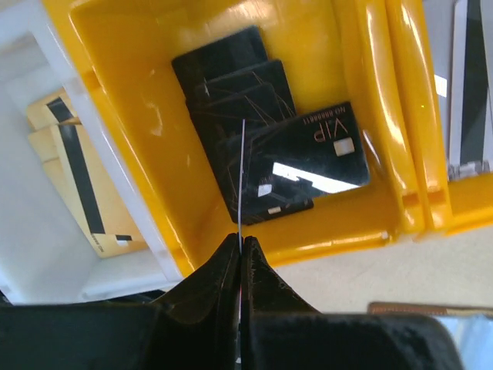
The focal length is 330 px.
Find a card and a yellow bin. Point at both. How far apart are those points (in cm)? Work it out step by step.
Card: pixel (236, 52), depth ≈ 18.9 cm
Yellow bin: pixel (125, 36), depth ≈ 15.5 cm
Offset across the image ≈ 5.0 cm
Depth offset = 18.9 - 15.5 = 3.4 cm
Distance = sqrt(offset across the image^2 + depth offset^2) = sqrt(5.0^2 + 3.4^2) = 6.0 cm
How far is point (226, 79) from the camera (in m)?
0.193
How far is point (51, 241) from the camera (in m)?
0.232
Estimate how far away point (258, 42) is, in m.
0.187
